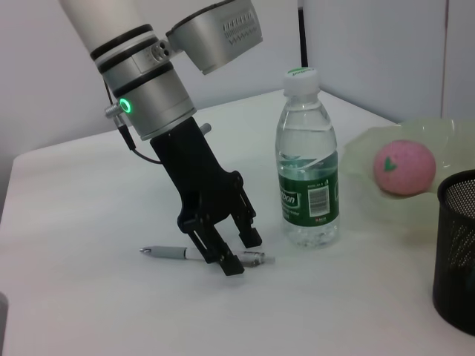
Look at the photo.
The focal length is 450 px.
Check whether the bottle measures more than 8 centimeters from side to side. (Y/N) Answer: N
I want to know how far the pen @ (175, 253) is from the pink peach @ (403, 167). Answer: Approximately 26.8 centimeters.
Need to know how long the bottle is before moving on. Answer: I'd put the bottle at 18.0 centimeters.
From where this photo was taken, how far away is the bottle? Answer: Approximately 42.1 centimeters.
